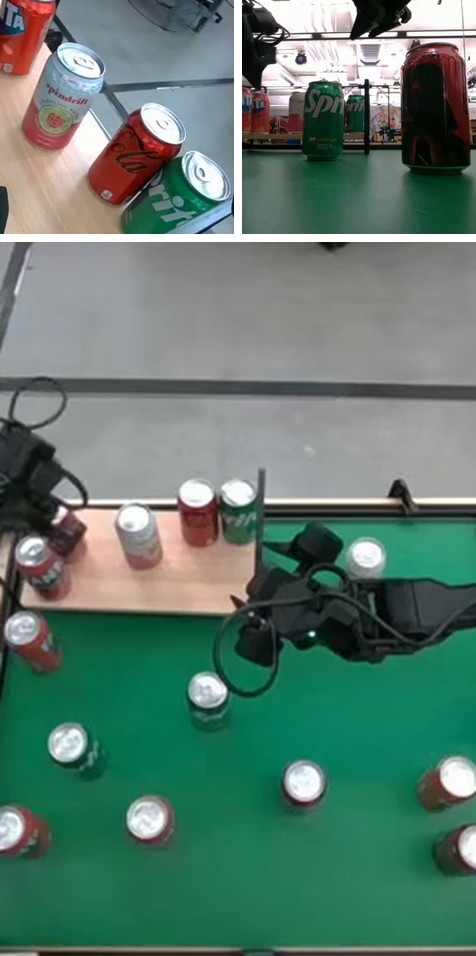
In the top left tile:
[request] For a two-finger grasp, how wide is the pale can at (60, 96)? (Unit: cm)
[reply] 6.3 cm
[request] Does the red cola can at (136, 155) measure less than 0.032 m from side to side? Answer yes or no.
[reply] no
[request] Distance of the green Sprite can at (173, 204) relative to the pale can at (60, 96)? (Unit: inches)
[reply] 6.2 in
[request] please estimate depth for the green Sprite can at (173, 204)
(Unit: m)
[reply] 0.302 m
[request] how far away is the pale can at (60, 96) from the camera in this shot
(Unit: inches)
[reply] 13.1 in
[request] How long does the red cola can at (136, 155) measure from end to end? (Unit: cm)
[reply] 12.9 cm
